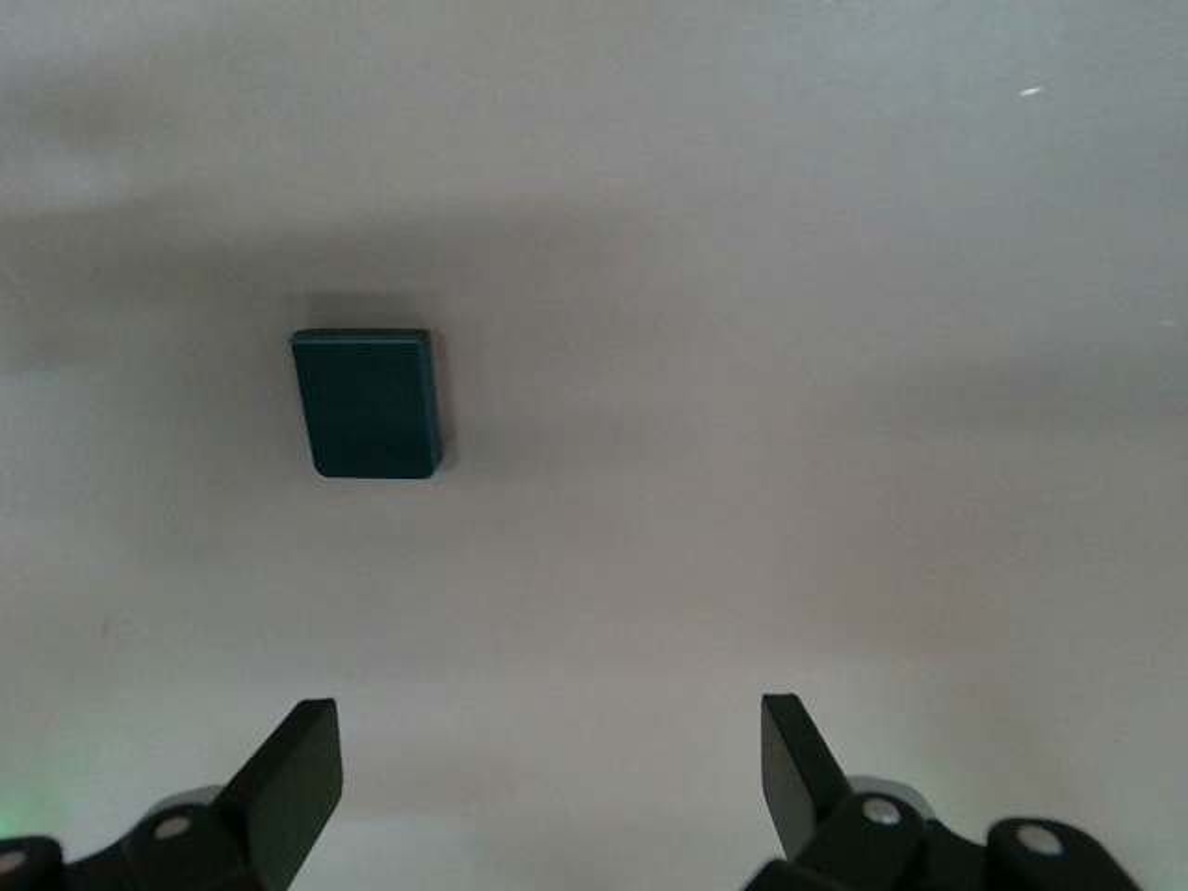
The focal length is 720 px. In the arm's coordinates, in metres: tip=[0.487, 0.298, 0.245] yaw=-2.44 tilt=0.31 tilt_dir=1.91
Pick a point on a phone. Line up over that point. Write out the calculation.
Phone: pixel (368, 405)
Going straight down, the gripper lands at: (623, 381)
Gap right in the image ≈ -0.135 m
Gap up in the image ≈ -0.010 m
Image right, in the arm's axes = (cos(yaw), sin(yaw)) = (cos(-2.44), sin(-2.44)) = (-0.764, -0.645)
Image up, in the arm's axes = (-sin(yaw), cos(yaw)) = (0.645, -0.764)
Move = gap right × image right + gap up × image up = -0.135 × (-0.764, -0.645) + (-0.010) × (0.645, -0.764) = (0.097, 0.095) m
New position = tip + move = (0.487, 0.298) + (0.097, 0.095) = (0.584, 0.393) m
Length of the move = √(0.097² + 0.095²) = 0.136 m
Already lined up (within 0.02 m)? 0.136 ≥ 0.02, so no
